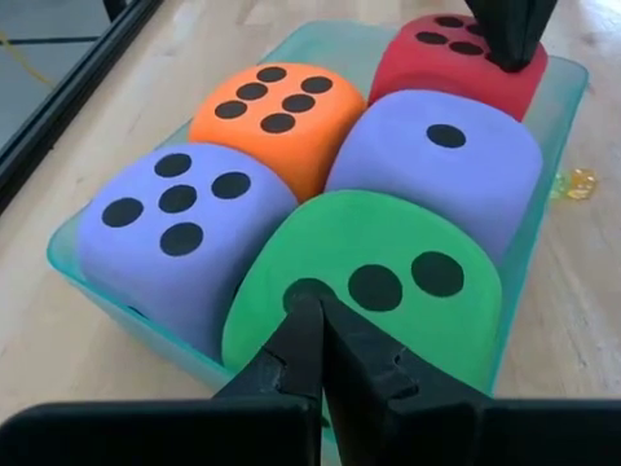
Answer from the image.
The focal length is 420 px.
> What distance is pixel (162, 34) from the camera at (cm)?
Pixel (162, 34) sits about 46.0 cm away.
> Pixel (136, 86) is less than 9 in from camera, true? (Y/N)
N.
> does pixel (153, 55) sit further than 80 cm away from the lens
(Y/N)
N.
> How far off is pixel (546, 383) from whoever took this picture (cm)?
I'd estimate 19.7 cm.
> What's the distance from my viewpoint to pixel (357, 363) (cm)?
It's about 7.2 cm away.
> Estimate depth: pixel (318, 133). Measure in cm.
Close to 21.7 cm.
